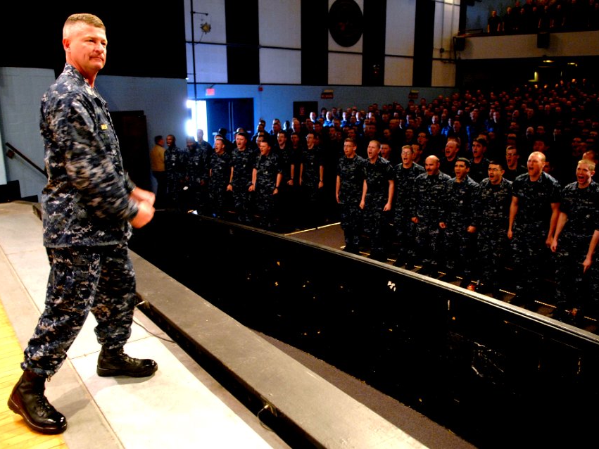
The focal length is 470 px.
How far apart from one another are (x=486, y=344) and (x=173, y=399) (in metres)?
1.98

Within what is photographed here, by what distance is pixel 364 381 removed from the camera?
13.7ft

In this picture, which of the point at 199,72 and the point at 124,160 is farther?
the point at 199,72

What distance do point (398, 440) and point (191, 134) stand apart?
39.5 ft

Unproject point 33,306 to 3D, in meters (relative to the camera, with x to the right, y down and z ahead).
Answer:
(-1.83, 0.56, 3.27)

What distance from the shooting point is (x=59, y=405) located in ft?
7.21

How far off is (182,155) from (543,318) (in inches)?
336

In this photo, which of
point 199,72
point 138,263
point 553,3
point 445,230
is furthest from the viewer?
point 553,3

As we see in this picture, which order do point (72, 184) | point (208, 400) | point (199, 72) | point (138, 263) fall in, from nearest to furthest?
point (72, 184), point (208, 400), point (138, 263), point (199, 72)

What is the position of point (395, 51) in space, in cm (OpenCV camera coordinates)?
(391, -703, 1920)

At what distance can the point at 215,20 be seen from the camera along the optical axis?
13481mm

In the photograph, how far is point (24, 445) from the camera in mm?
1943

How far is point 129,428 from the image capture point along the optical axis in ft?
6.78

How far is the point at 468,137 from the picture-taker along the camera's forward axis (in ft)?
37.0

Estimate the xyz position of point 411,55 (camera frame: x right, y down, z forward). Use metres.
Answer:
(4.71, -7.09, 19.93)

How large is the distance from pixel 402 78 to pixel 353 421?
1936 cm

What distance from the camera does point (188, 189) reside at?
10.2 metres

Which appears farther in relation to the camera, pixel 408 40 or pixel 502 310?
pixel 408 40

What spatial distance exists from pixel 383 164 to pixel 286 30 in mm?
10081

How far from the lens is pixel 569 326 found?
262 centimetres

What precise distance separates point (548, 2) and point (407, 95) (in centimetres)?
646

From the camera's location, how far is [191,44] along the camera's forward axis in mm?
12937

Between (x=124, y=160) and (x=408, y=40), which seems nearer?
(x=124, y=160)
